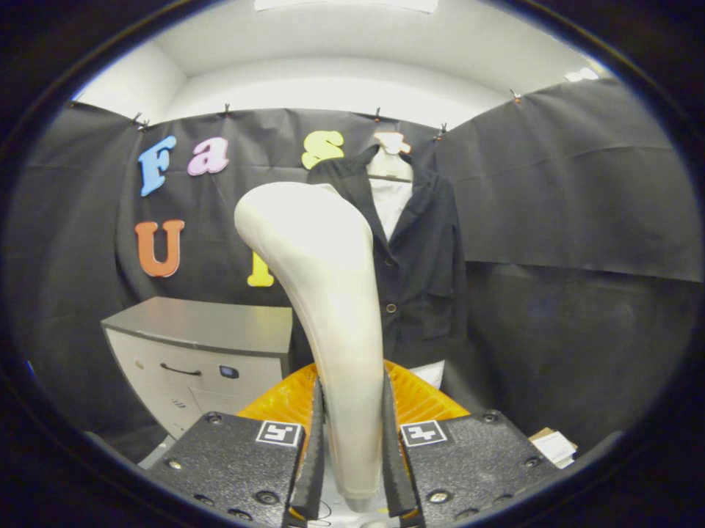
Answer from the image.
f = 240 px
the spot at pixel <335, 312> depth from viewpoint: 11 centimetres.
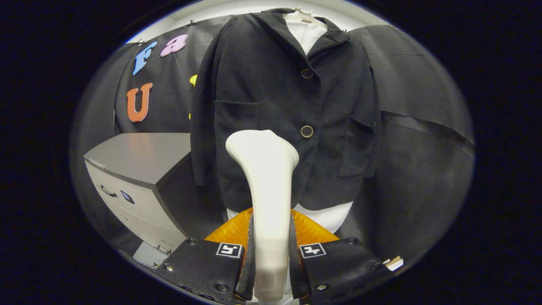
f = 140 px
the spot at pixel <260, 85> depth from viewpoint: 20 centimetres.
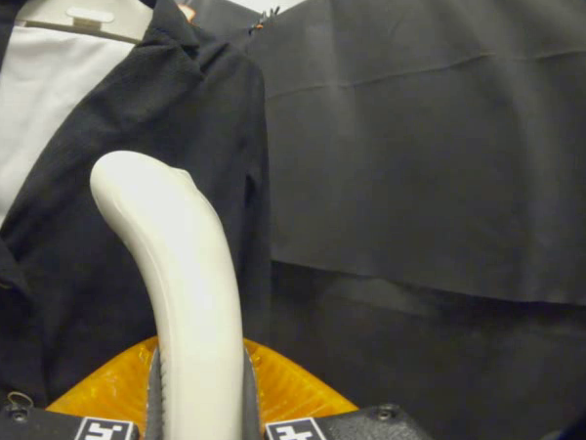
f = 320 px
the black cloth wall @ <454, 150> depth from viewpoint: 38 centimetres.
